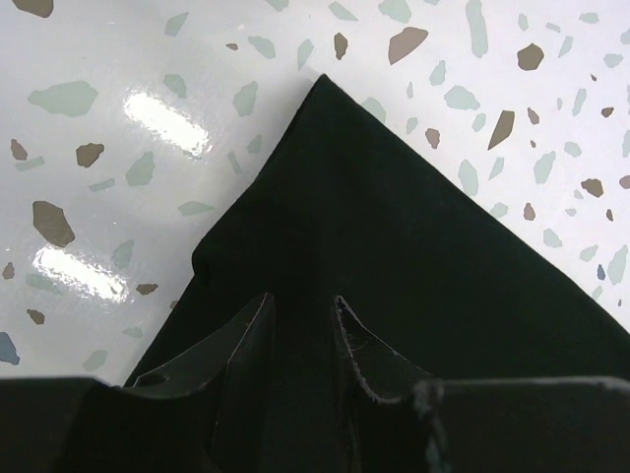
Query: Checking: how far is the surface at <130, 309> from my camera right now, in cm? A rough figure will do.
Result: Looks like 17 cm.
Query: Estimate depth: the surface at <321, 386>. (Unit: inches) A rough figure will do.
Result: Close to 8 in.
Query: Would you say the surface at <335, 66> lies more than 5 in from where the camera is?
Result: yep
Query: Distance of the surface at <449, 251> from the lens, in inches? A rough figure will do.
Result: Maybe 8 in.
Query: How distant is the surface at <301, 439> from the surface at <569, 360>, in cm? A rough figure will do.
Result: I'd say 18 cm.
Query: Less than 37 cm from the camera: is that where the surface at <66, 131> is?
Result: yep
